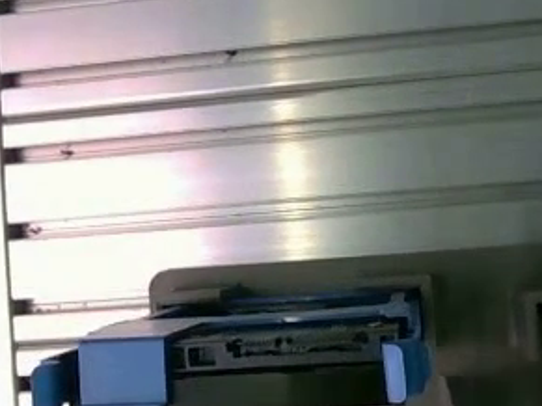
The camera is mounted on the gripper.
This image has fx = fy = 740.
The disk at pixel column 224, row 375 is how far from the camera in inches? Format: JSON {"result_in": 8.6}
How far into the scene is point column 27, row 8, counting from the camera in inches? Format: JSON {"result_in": 16.2}
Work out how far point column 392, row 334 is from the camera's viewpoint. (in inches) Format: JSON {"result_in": 8.4}
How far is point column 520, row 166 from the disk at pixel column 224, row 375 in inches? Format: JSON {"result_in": 8.0}
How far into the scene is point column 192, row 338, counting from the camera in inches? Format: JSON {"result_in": 9.0}
